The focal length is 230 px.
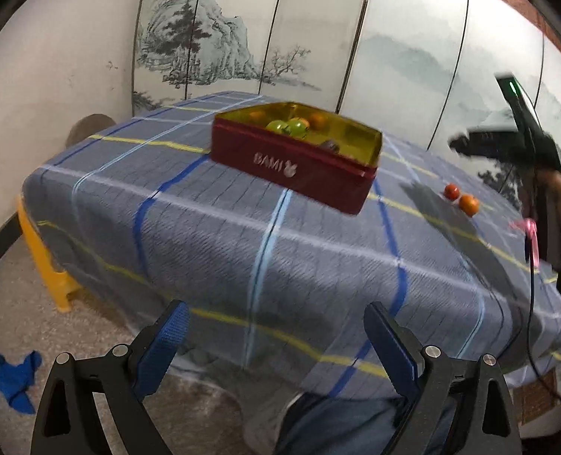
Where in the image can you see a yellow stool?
(51,269)

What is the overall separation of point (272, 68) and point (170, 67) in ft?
2.338

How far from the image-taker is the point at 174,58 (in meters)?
1.091

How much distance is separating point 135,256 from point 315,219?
0.165 metres

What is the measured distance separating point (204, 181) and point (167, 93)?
155.3 centimetres

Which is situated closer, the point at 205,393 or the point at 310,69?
the point at 205,393

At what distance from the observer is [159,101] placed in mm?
1313

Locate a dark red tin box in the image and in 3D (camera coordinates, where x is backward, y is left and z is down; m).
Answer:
(312, 172), at (-0.205, -0.029, -0.051)

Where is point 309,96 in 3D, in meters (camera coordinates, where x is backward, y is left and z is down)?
(-1.033, -0.151, -0.671)

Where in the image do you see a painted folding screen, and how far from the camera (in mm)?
[275,41], 965 mm

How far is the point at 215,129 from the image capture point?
8.76 inches

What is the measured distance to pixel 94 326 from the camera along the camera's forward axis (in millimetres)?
567

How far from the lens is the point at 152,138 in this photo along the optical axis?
0.923 feet

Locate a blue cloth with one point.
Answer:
[17,377]

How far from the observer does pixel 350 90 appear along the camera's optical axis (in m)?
0.909

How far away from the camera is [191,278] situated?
0.169m

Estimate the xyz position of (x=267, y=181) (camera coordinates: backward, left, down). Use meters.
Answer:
(-0.231, 0.013, -0.046)

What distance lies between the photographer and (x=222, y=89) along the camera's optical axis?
120.9 centimetres

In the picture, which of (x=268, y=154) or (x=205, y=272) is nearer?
(x=205, y=272)

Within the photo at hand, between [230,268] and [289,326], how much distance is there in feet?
0.223

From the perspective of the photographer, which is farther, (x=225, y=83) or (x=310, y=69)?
(x=225, y=83)
